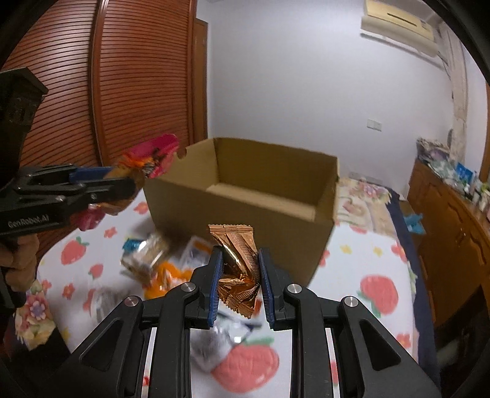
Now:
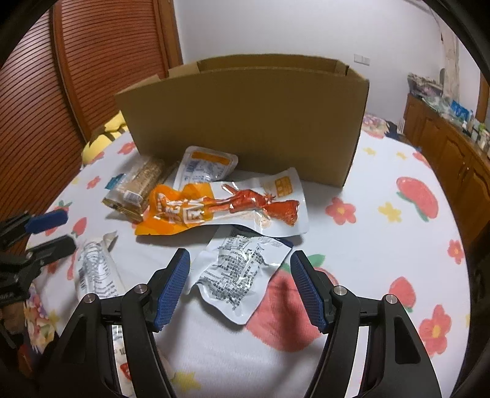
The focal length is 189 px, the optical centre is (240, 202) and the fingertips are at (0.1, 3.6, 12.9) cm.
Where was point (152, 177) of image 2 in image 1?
[161, 253]
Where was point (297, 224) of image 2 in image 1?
[258, 315]
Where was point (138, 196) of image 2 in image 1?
[150, 267]
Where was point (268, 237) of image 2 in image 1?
[236, 320]
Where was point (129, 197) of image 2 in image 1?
[143, 266]
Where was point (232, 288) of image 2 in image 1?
[205, 348]
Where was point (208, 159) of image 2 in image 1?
[206, 251]
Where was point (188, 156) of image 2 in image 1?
[191, 244]
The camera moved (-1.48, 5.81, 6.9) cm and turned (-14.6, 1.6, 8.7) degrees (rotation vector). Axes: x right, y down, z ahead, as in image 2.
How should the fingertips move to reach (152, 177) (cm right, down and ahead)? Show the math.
Same point in image 1: (161, 253)
Lens distortion: too large to triangulate
Depth by eye ~ 20.9 cm
Right of the camera ~ -10.6 cm
Down from the camera ~ -3.0 cm
Offset = (right, down, depth) - fingertips = (-10.6, -3.0, 20.9) - (0.1, 3.6, 12.9) = (-10.7, -6.6, 8.0) cm
Between the fingers? no
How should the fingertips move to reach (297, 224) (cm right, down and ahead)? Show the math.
Same point in image 1: (258, 315)
Lens distortion: too large to triangulate
Depth by eye ~ 14.7 cm
Right of the camera ~ 4.6 cm
Down from the camera ~ 1.8 cm
Offset = (right, down, depth) - fingertips = (4.6, 1.8, 14.7) - (0.1, 3.6, 12.9) = (4.5, -1.8, 1.8) cm
Between the fingers? no
